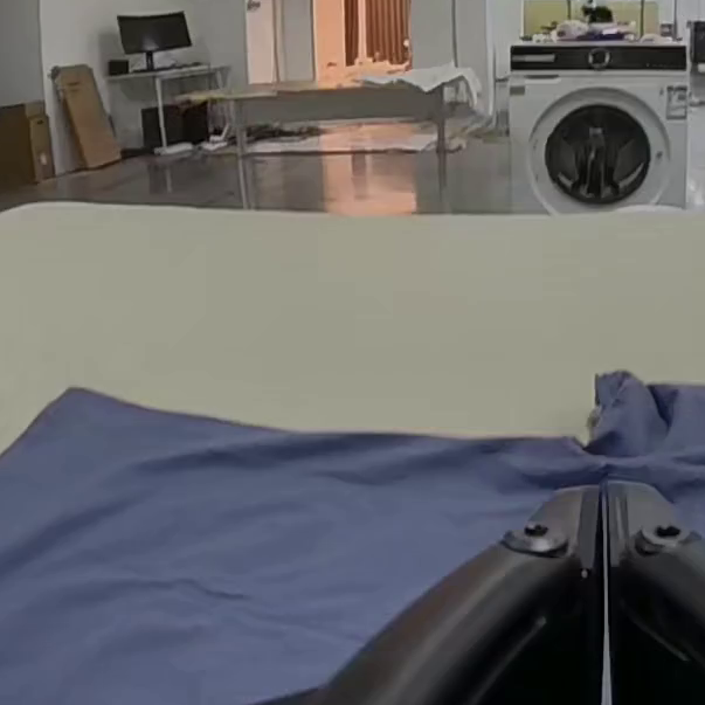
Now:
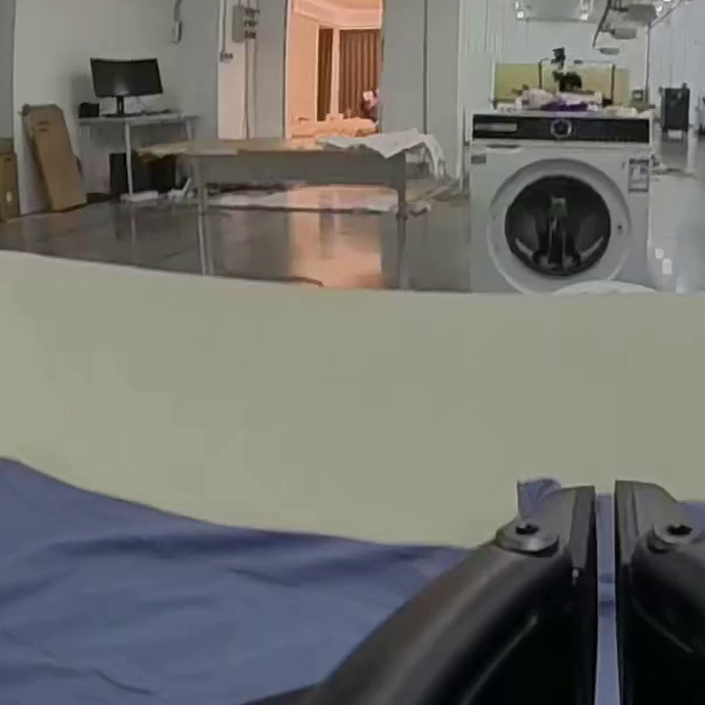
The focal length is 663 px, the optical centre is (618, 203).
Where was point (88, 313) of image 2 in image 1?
[143, 251]
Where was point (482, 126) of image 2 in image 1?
[520, 58]
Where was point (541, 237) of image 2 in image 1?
[580, 168]
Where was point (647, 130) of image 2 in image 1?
[682, 59]
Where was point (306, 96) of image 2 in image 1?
[335, 40]
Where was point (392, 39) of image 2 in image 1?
out of view
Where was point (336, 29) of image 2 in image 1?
out of view
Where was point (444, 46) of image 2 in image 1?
out of view
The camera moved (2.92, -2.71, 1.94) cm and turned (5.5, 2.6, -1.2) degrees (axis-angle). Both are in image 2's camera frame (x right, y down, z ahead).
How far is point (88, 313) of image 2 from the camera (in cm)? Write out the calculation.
Match in image 1: (143, 251)
Lens distortion: too large to triangulate
Estimated depth ≈ 77.4 cm
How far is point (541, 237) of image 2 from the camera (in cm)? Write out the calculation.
Match in image 1: (580, 168)
Lens distortion: small
Corrected for the turn = (580, 168) rotated by (-5.5, -2.6, 1.2) degrees = (550, 231)
Disparity in x = 550 − 541 = 9 px, too small to triangulate
Estimated depth ≈ 231.5 cm
